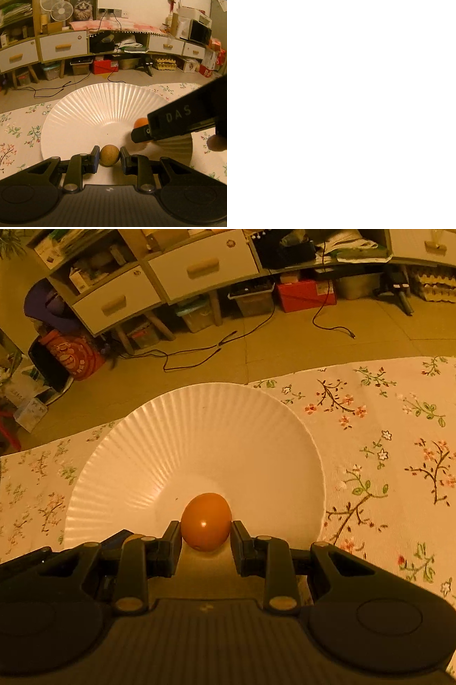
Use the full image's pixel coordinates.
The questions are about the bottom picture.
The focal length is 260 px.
- Give me the depth of the orange egg-shaped fruit at pixel (206, 522).
Options: 29.0 cm | 14.2 cm
- 14.2 cm
- Say the depth of the floral cloth at pixel (401, 446).
Options: 33.2 cm | 17.0 cm | 4.5 cm | 8.7 cm
- 17.0 cm
- Can you tell how far point (62, 401) is from the camera?
Options: 116.8 cm | 18.0 cm | 33.6 cm | 62.7 cm
- 116.8 cm
- What depth does the camera see point (231, 276) at?
Options: 340.8 cm | 163.5 cm | 78.4 cm | 710.6 cm
- 78.4 cm
- Which has more distance from the camera: point (212, 299) or point (176, 401)?
Options: point (176, 401) | point (212, 299)
- point (212, 299)
- depth of point (261, 381)
Options: 7.9 cm | 26.2 cm | 14.4 cm | 4.3 cm
- 26.2 cm
- How far back from the lens is point (66, 375)?
Options: 120.5 cm | 80.1 cm | 181.3 cm | 53.2 cm
- 120.5 cm
